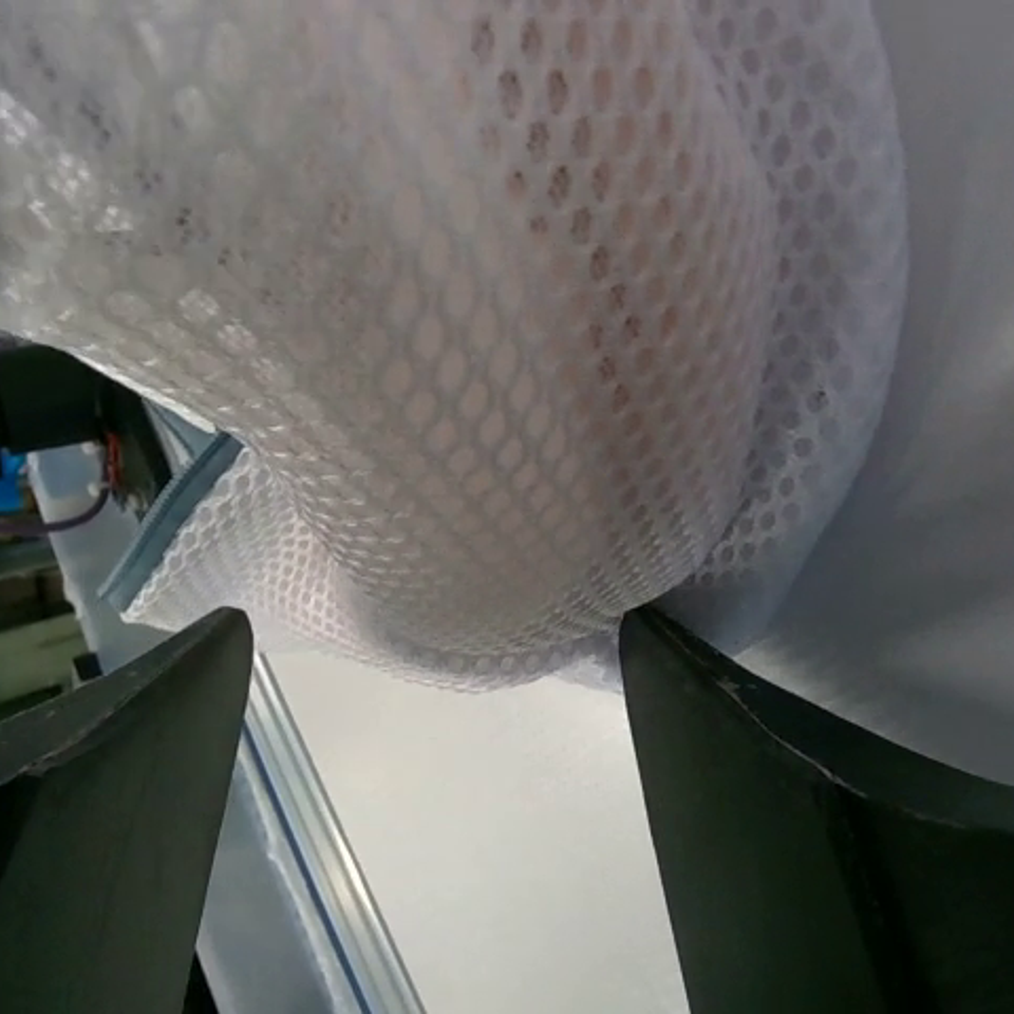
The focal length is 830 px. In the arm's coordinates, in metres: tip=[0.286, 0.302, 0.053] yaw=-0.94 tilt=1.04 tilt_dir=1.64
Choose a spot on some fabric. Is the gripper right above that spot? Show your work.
Fabric: at (531, 284)
Where the gripper would land: (433, 626)
Gap right in the image ~ 0.039 m
Gap up in the image ~ 0.064 m
Image right, in the arm's axes = (cos(yaw), sin(yaw)) = (cos(-0.94), sin(-0.94)) = (0.590, -0.808)
Image up, in the arm's axes = (-sin(yaw), cos(yaw)) = (0.808, 0.590)
Move = gap right * image right + gap up * image up = 0.039 * (0.590, -0.808) + 0.064 * (0.808, 0.590) = (0.075, 0.006) m
Target = tip + move = (0.286, 0.302) + (0.075, 0.006) = (0.361, 0.308) m
Length of the move = sqrt(0.075**2 + 0.006**2) = 0.075 m
Lined up (within 0.02 m)? 0.075 >= 0.02, so no
